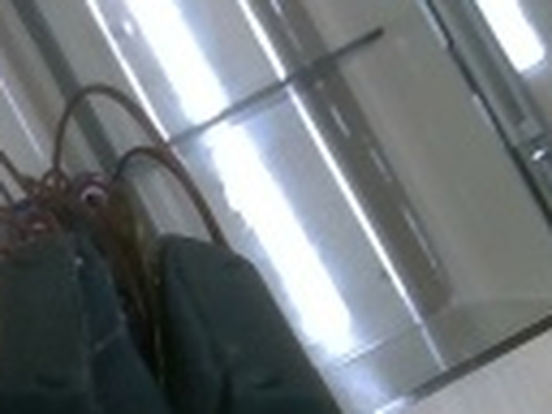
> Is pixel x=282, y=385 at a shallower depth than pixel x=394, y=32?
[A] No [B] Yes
[B] Yes
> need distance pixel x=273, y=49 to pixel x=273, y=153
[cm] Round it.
2 centimetres
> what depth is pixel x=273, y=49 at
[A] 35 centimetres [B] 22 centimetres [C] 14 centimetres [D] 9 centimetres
[B] 22 centimetres
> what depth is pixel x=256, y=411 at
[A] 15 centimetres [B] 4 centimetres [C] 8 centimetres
[C] 8 centimetres
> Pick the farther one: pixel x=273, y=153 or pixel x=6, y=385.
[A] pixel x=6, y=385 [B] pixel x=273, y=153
[B] pixel x=273, y=153
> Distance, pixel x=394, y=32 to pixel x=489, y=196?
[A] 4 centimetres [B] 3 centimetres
[A] 4 centimetres
